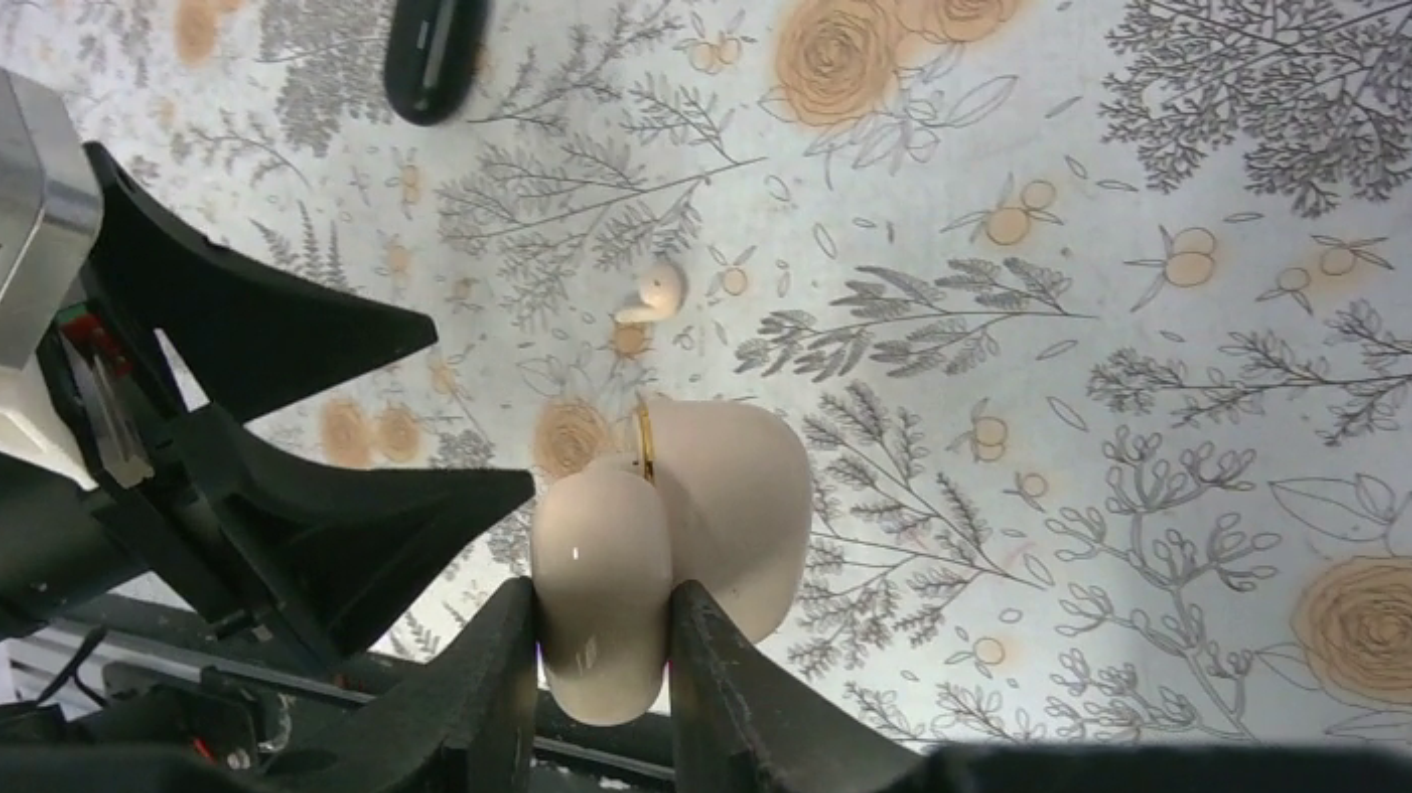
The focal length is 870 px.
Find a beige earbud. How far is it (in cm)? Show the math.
Position in the image: (661, 280)
Edges: (639, 322), (678, 268)
Size in the image = √((678 − 639)² + (322 − 268)²) = 67 px
Actual size ≈ 2.4 cm
Depth = focal length × actual size ÷ size in the image = 870 × 2.4 ÷ 67 = 31.2 cm
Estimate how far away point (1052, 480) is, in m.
0.255
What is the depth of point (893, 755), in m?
0.076
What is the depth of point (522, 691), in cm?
11.6
